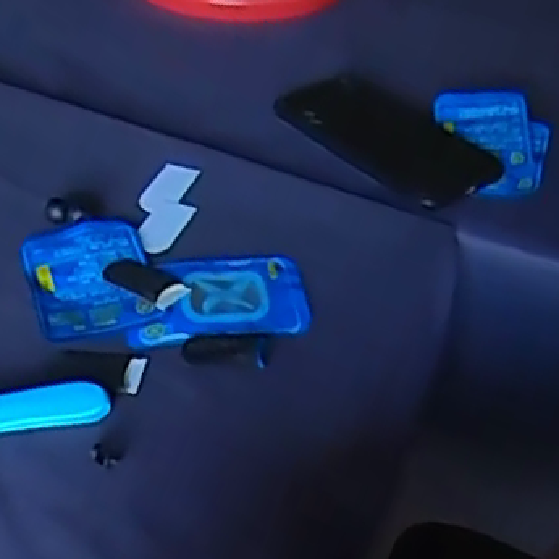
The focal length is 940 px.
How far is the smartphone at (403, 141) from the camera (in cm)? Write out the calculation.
Opposite edges: (305, 86), (474, 193)
Actual size across the line of sight ≈ 13.7 cm
Size in pixels = √((474 - 305)² + (193 - 86)²) = 200 px
Distance from the camera = focal length × actual size / size in pixels = 940 × 13.7 / 200 = 64.4 cm
